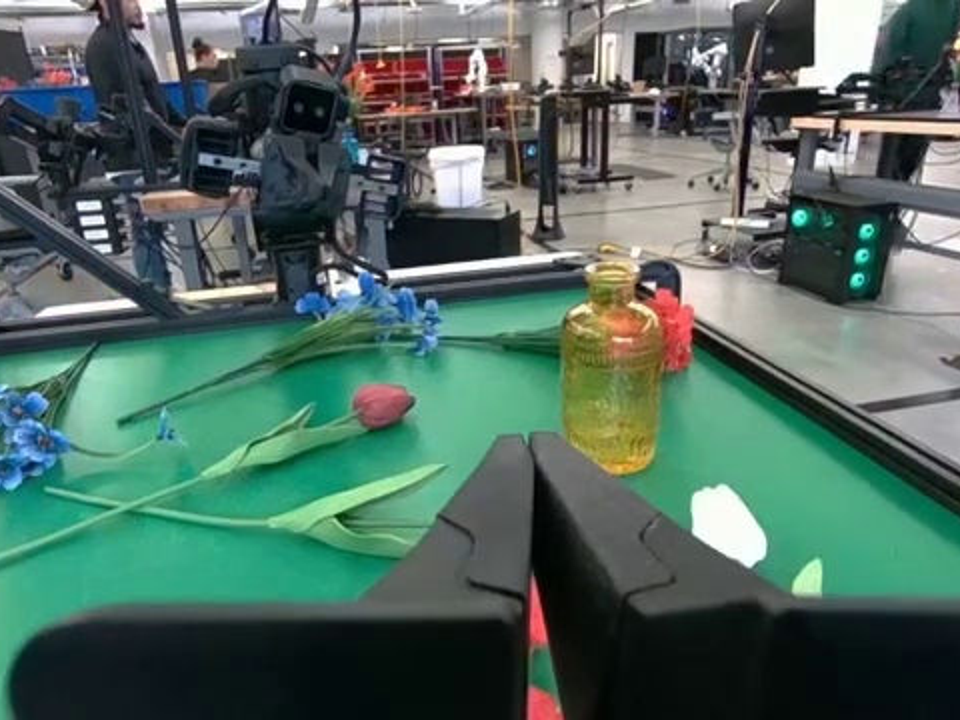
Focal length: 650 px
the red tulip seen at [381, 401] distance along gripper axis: 13.5 inches
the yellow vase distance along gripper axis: 10.7 inches
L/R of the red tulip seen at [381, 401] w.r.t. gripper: Left
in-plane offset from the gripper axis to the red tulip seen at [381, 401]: 2.4 inches left; 5.6 inches down
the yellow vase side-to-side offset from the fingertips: 3.4 inches right
